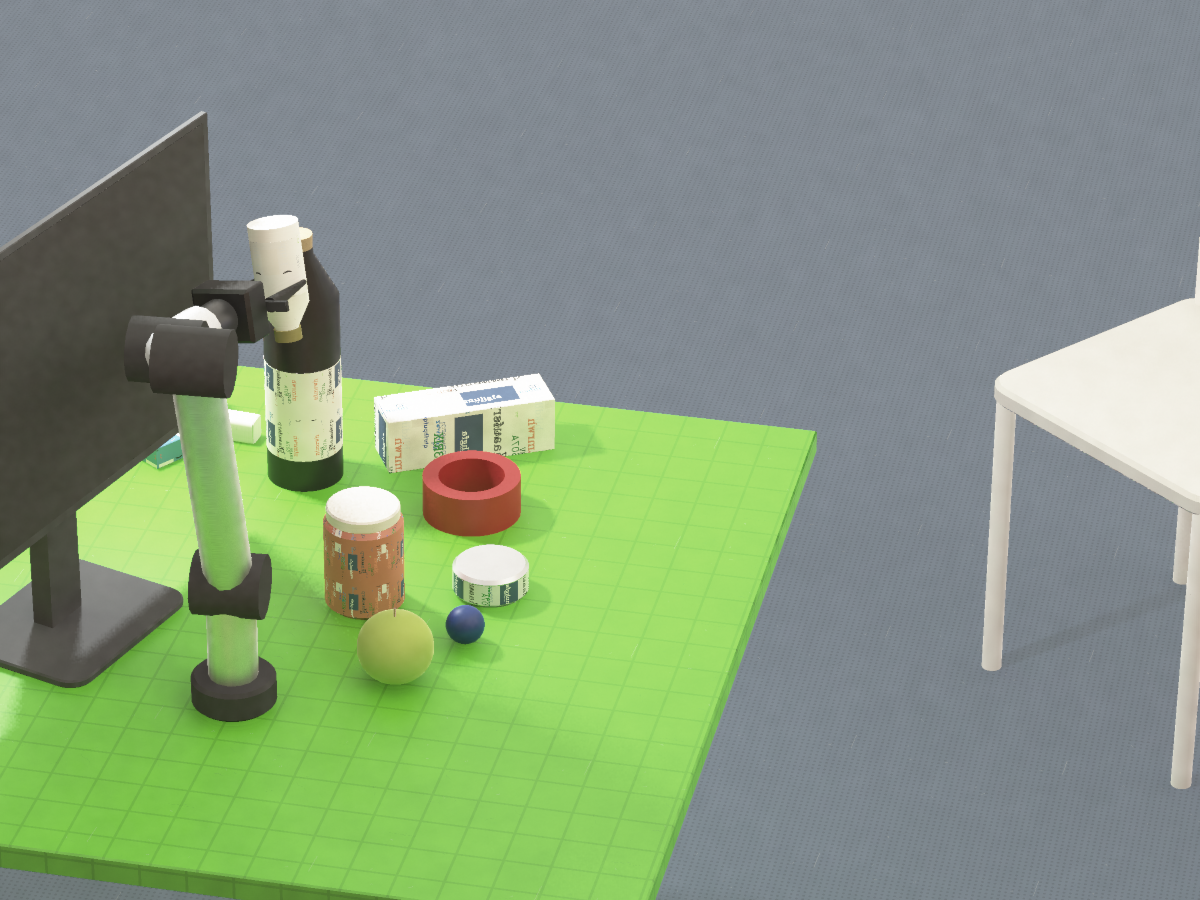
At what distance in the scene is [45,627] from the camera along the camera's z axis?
202.11 inches

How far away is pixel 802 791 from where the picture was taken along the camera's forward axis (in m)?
6.405

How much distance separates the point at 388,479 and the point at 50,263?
0.652m

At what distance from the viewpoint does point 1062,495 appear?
23.298 ft

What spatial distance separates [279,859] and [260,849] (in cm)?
2.7

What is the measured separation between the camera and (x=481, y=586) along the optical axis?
16.985ft

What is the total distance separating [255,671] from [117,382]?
0.362m

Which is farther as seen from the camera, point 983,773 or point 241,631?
point 983,773

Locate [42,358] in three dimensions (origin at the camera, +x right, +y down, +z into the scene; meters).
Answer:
(-0.587, -0.096, 4.957)

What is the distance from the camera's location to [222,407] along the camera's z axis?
4721mm

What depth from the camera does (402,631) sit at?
16.458 ft

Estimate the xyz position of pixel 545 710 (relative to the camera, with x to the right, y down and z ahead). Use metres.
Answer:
(-0.058, 0.278, 5.015)

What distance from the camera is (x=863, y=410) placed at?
288.34 inches

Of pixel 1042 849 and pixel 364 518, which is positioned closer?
pixel 364 518

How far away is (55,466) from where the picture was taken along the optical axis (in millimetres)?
5034

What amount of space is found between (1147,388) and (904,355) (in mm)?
1071

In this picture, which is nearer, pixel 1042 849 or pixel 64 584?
pixel 64 584

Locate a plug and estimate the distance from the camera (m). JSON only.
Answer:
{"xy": [245, 426], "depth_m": 5.492}
